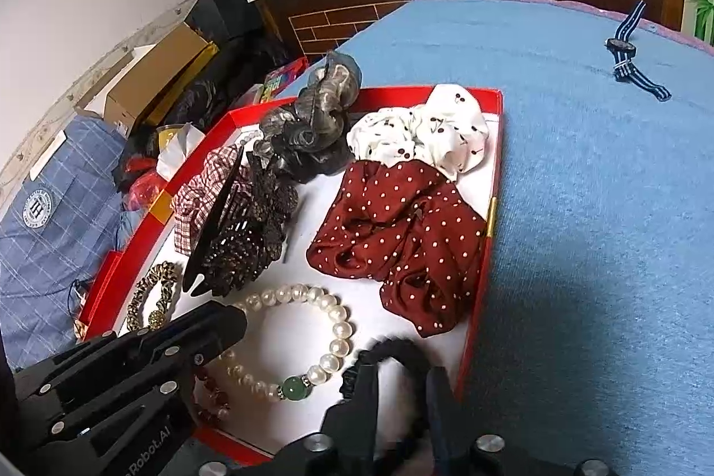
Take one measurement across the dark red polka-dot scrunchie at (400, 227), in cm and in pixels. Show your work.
Real size ≈ 6.2 cm
Opposite edges: (381, 281), (446, 179)
Apparent size = √((446 - 381)² + (281 - 179)²) = 121 px
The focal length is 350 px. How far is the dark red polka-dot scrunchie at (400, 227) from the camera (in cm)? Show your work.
Distance = focal length · real size / apparent size = 350 · 6.2 / 121 = 17.9 cm
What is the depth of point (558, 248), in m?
0.177
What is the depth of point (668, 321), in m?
0.140
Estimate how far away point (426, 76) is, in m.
0.306
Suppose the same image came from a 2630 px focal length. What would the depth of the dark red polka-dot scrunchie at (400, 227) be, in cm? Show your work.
Distance = focal length · real size / apparent size = 2630 · 6.2 / 121 = 134.8 cm
